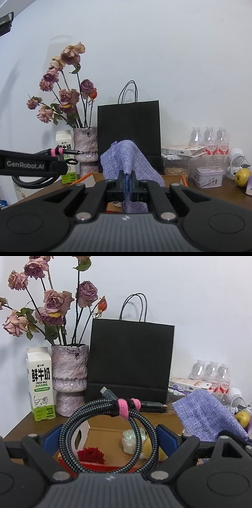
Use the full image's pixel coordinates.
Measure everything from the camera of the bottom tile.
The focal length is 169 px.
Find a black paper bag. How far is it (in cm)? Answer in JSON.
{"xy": [130, 359], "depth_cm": 50.4}
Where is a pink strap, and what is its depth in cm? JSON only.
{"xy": [123, 407], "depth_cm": 15.6}
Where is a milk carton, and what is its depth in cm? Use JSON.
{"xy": [41, 385], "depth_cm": 49.3}
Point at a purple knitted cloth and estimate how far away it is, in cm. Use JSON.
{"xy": [207, 415], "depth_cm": 17.3}
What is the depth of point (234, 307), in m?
0.522
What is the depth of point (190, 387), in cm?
49.7
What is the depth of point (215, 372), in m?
0.592
